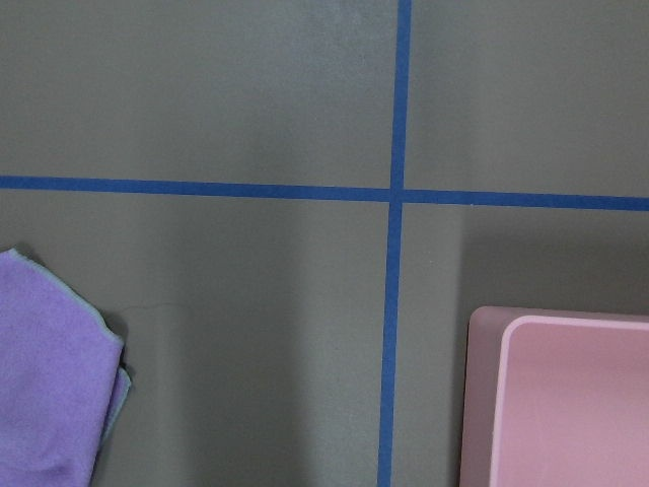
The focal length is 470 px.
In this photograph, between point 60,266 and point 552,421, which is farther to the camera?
point 60,266

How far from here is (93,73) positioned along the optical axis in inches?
14.32

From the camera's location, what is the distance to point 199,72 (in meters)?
0.360

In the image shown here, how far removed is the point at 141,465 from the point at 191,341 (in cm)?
10.6

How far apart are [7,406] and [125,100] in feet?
0.818

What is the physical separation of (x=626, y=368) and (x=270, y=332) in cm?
26.4

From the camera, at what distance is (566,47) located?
1.136 feet

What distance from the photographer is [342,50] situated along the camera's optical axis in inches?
13.95

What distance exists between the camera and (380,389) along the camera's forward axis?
13.94 inches

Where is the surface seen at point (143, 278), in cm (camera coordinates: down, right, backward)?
(2.8, -14.1, -36.3)

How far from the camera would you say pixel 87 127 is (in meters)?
0.364

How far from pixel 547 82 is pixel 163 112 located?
0.950 feet

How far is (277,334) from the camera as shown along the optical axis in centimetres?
35.8

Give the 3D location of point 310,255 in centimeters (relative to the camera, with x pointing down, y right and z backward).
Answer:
(1.0, -1.1, -35.6)

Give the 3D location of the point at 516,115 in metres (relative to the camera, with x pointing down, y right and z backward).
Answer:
(-0.094, 0.142, -0.348)

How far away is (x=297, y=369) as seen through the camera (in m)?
0.357

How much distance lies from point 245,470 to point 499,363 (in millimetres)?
217

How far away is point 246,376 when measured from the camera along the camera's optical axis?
0.359 meters

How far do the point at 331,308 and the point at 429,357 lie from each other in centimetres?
8.2
